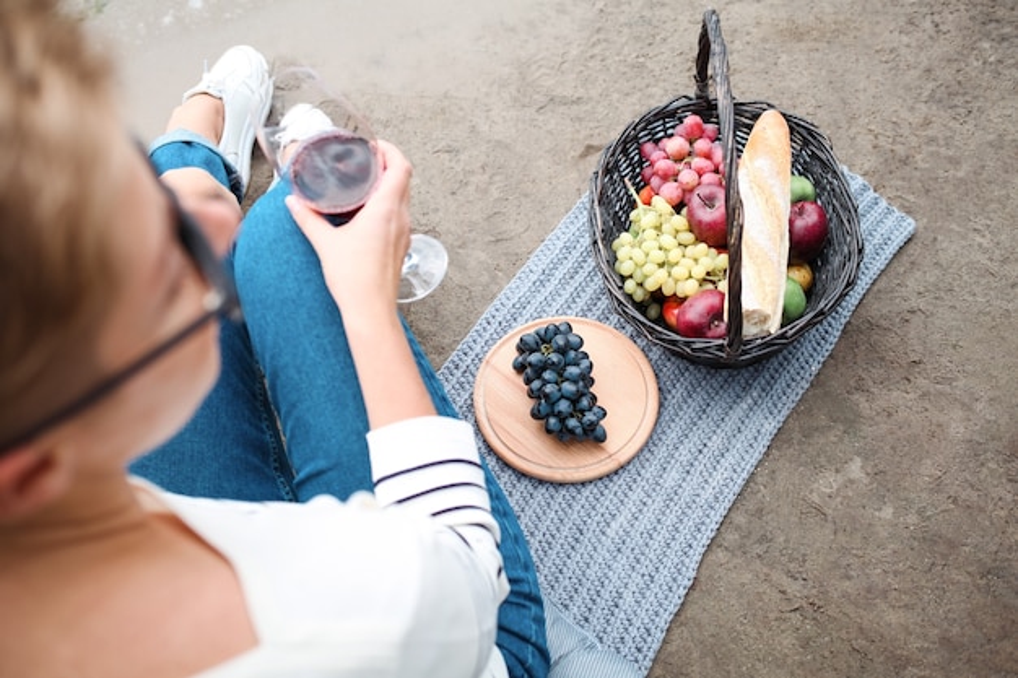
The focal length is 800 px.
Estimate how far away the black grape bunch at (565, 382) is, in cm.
135.0
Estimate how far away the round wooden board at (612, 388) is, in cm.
141.5
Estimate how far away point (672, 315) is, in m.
1.358
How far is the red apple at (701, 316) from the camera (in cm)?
128.8
